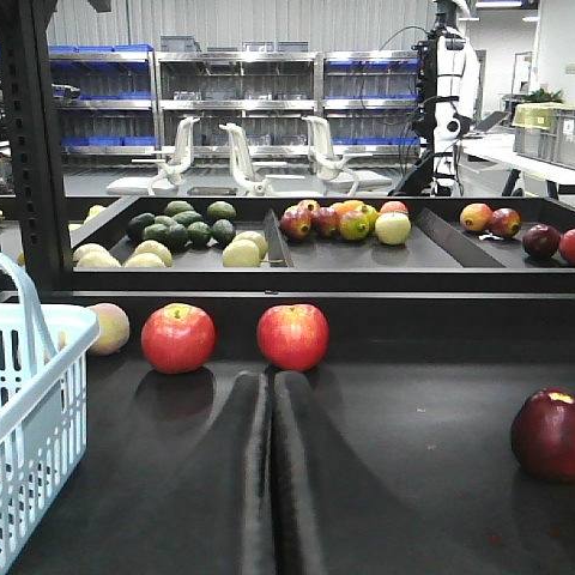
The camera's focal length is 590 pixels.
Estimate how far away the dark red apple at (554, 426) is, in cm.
55.1
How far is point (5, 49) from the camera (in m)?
0.841
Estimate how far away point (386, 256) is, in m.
1.364
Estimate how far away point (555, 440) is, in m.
0.554
